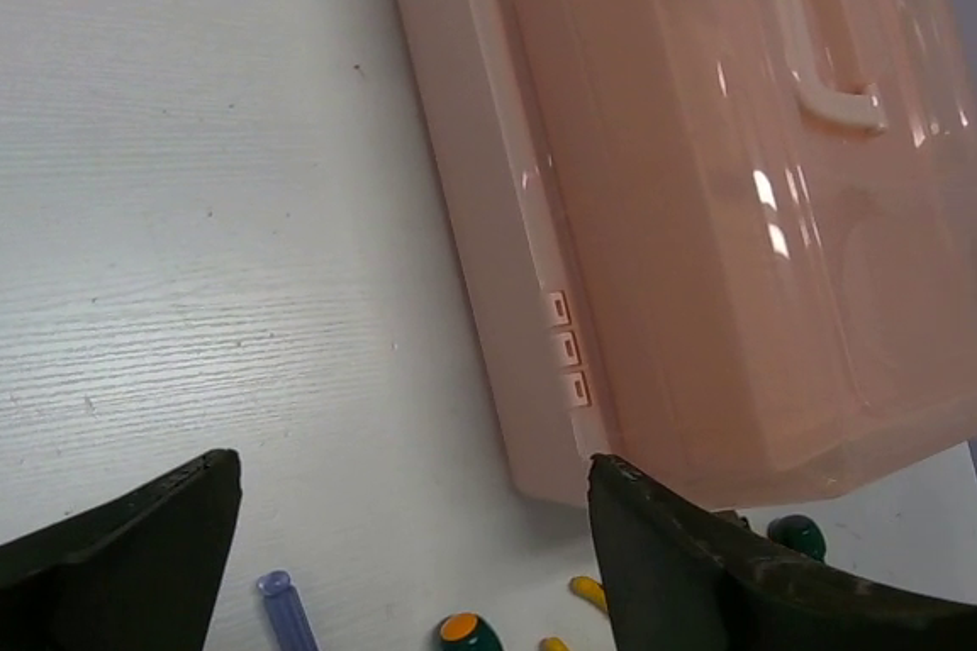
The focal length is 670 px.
Query: Horizontal direction for moving the long screwdriver seen at 287,616 to the pink toolbox seen at 716,190? (left/right)
Result: Right.
Query: In the picture, does the path from the long screwdriver seen at 287,616 to the pink toolbox seen at 716,190 go down or up?
Result: Up.
Query: So if the arm pushes the gripper 20 cm forward, do the fingertips end up past the pink toolbox seen at 716,190 or not? Yes or no?
Result: Yes.
Query: Is the gripper's fingertip position past the long screwdriver seen at 287,616 after moving 3 cm forward? Yes or no?
Result: No.
